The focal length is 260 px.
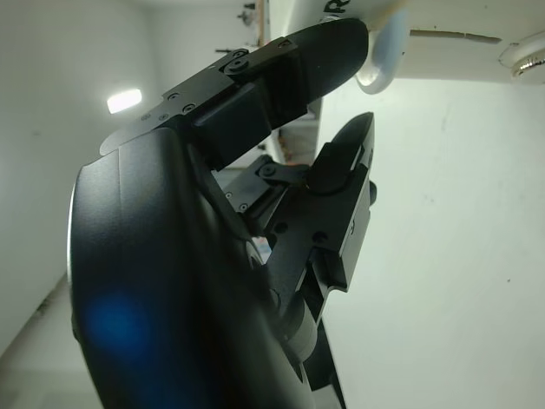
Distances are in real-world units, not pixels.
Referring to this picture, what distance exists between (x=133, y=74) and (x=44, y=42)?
3.272 feet

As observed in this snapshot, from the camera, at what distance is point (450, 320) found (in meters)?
0.238

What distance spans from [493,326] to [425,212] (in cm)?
10.9

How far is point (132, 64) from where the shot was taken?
9.899 feet

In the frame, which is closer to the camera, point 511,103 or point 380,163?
point 511,103

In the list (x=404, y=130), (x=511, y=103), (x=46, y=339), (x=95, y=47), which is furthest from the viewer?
(x=95, y=47)

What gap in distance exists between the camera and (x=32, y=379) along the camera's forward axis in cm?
172.1

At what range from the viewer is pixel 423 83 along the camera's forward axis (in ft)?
0.840

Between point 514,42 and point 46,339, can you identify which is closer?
point 514,42

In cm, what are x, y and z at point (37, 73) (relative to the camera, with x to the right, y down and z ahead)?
(-199.9, -111.5, 208.3)

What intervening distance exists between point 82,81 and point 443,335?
3.298 m

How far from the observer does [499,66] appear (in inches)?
4.77

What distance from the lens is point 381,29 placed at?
0.092 meters

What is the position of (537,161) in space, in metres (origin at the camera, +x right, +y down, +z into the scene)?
(0.165, -0.026, 0.159)

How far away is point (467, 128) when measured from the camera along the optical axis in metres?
0.210

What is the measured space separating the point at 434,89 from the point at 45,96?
2.994 m

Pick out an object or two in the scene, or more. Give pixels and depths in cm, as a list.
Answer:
- lever knob (384, 59): 9.1 cm

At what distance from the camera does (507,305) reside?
183 mm
